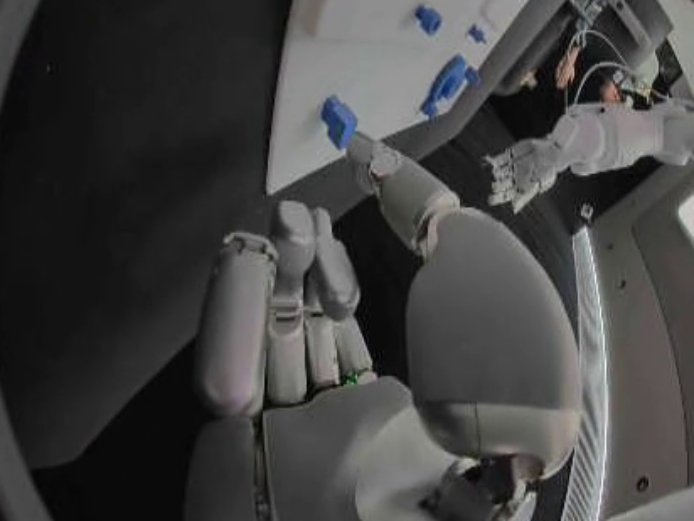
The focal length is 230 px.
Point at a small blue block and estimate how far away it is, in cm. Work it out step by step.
Location: (337, 122)
Endpoints: (327, 132), (349, 110)
Apparent span = √((349 - 327)² + (132 - 110)²) = 31 px
Actual span ≈ 1.8 cm
Depth = focal length × actual span / apparent span = 230 × 1.8 / 31 = 13.4 cm
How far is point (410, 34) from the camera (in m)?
0.127
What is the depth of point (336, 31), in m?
0.086
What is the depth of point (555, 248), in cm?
173.5
